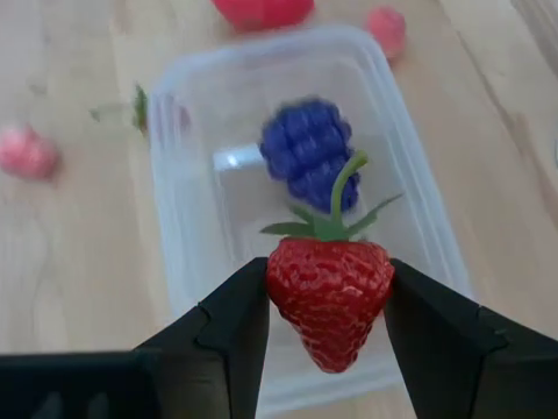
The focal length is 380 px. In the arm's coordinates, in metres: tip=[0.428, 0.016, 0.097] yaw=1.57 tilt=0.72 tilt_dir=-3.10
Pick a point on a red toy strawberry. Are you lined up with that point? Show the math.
Red toy strawberry: at (330, 297)
Going straight down, the gripper lands at: (330, 279)
Gap right in the image ≈ -0.001 m
Gap up in the image ≈ -0.008 m
Image right, in the arm's axes = (cos(yaw), sin(yaw)) = (cos(1.57), sin(1.57)) = (0.001, 1.000)
Image up, in the arm's axes = (-sin(yaw), cos(yaw)) = (-1.000, 0.001)
Move = gap right · image right + gap up · image up = -0.001 · (0.001, 1.000) + (-0.008) · (-1.000, 0.001) = (0.008, -0.001) m
Target = tip + move = (0.428, 0.016) + (0.008, -0.001) = (0.436, 0.015) m
Distance to move = √(0.008² + (-0.001)²) = 0.008 m
Lined up (within 0.02 m)? 0.008 < 0.02, so yes
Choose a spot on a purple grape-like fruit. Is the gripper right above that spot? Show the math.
Purple grape-like fruit: at (303, 144)
Going straight down, the gripper lands at: (330, 279)
Gap right in the image ≈ -0.008 m
Gap up in the image ≈ 0.077 m
Image right, in the arm's axes = (cos(yaw), sin(yaw)) = (cos(1.57), sin(1.57)) = (0.001, 1.000)
Image up, in the arm's axes = (-sin(yaw), cos(yaw)) = (-1.000, 0.001)
Move = gap right · image right + gap up · image up = -0.008 · (0.001, 1.000) + 0.077 · (-1.000, 0.001) = (-0.077, -0.008) m
Target = tip + move = (0.428, 0.016) + (-0.077, -0.008) = (0.351, 0.008) m
Distance to move = √((-0.077)² + (-0.008)²) = 0.077 m
Lined up (within 0.02 m)? 0.077 ≥ 0.02, so no
